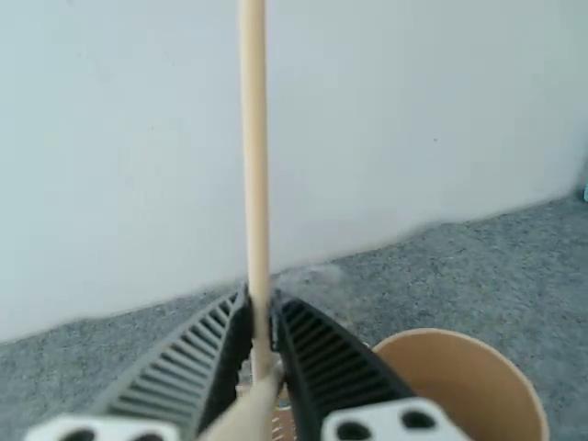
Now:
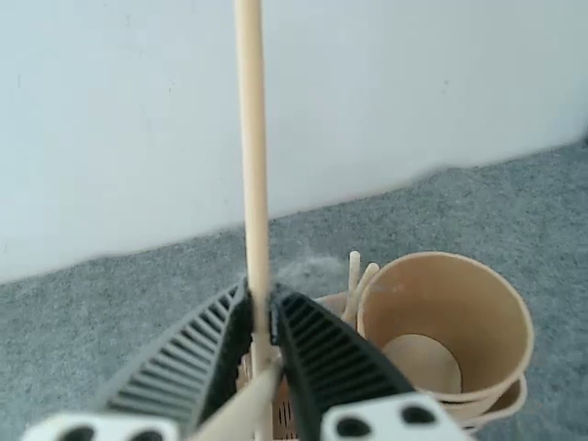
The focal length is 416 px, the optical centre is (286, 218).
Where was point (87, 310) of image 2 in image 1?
[59, 381]
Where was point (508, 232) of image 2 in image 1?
[506, 290]
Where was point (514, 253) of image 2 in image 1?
[514, 312]
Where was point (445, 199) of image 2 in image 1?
[438, 256]
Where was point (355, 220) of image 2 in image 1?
[346, 277]
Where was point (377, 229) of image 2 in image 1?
[369, 287]
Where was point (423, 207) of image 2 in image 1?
[416, 263]
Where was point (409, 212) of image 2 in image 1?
[402, 269]
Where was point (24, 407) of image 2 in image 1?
out of view
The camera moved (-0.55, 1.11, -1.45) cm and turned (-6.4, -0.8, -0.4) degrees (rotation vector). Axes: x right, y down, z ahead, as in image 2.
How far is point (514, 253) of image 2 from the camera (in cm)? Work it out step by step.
Match in image 1: (514, 312)
Lens distortion: small
With the camera's turn undone = (514, 312) rotated by (6.4, 0.8, 0.4) degrees = (517, 266)
Parallax in y = 266 − 253 = 13 px
Pixels from centre = 266 − 218 = 48 px
Depth = (focal length × move down − pixels from centre × move ahead) / parallax = (416 × 1.11 − 48 × (-1.45)) / 13 = (461.76 − (-69.6)) / 13 = 531.36 / 13 = 40.9 cm
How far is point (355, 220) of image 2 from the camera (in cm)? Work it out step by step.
Match in image 1: (346, 277)
Lens distortion: small
With the camera's turn undone = (346, 277) rotated by (6.4, 0.8, 0.4) degrees = (351, 231)
Parallax in y = 231 − 220 = 11 px
Pixels from centre = 231 − 218 = 13 px
Depth = (focal length × move down − pixels from centre × move ahead) / parallax = (416 × 1.11 − 13 × (-1.45)) / 11 = (461.76 − (-18.85)) / 11 = 480.61 / 11 = 43.7 cm
